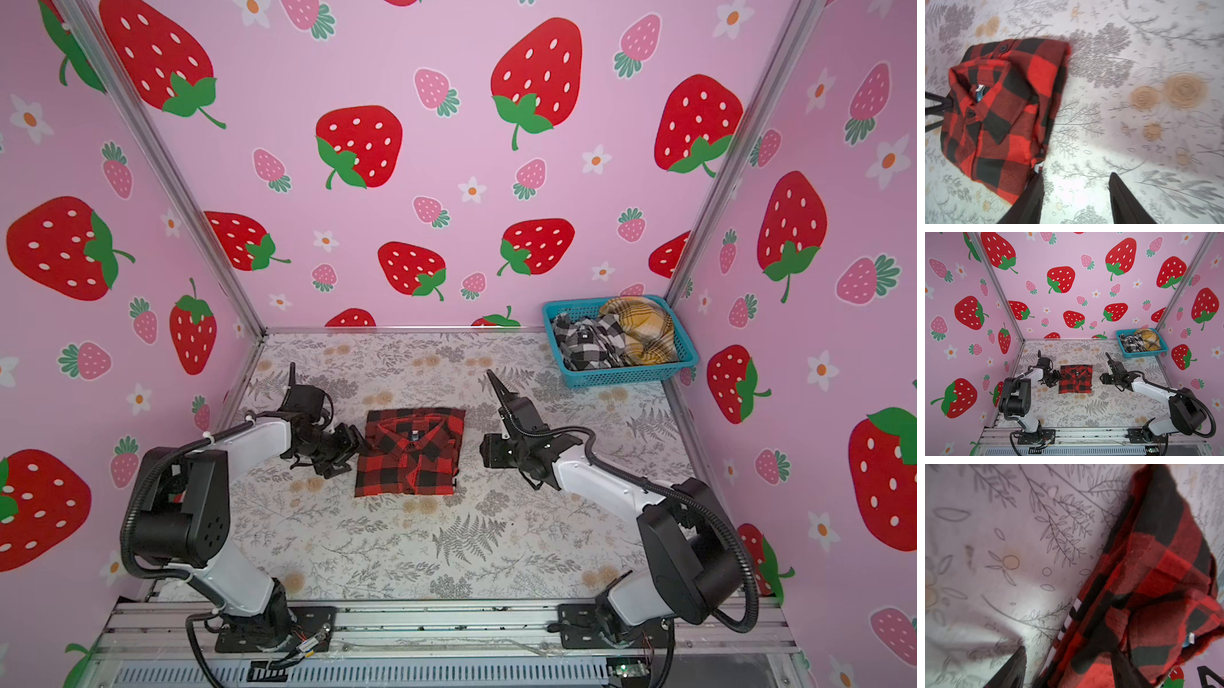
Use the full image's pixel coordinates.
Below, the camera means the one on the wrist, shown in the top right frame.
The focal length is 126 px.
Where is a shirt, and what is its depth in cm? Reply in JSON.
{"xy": [1008, 108], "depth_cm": 16.3}
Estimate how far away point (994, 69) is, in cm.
16.9
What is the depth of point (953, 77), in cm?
20.6
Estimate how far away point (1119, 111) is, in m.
0.164
